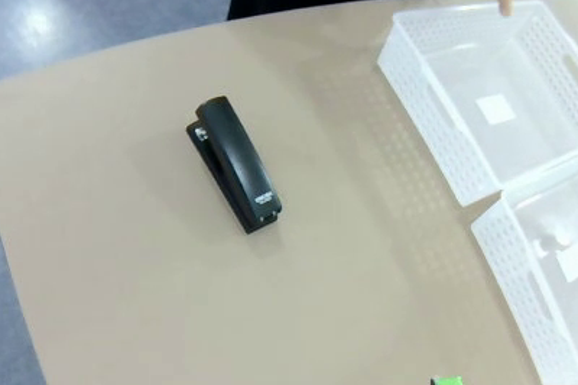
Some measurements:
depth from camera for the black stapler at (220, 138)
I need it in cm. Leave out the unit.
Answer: 44
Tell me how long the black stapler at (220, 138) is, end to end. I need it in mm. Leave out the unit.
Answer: 117
